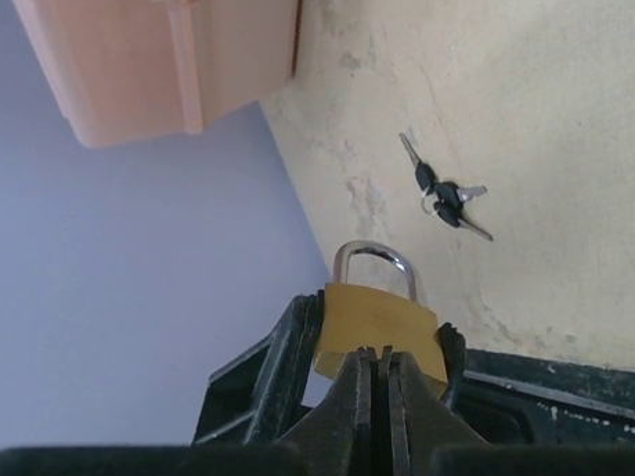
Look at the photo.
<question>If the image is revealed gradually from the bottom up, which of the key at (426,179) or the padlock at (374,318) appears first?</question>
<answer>the padlock</answer>
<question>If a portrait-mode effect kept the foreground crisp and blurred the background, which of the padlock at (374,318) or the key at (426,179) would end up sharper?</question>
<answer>the padlock</answer>
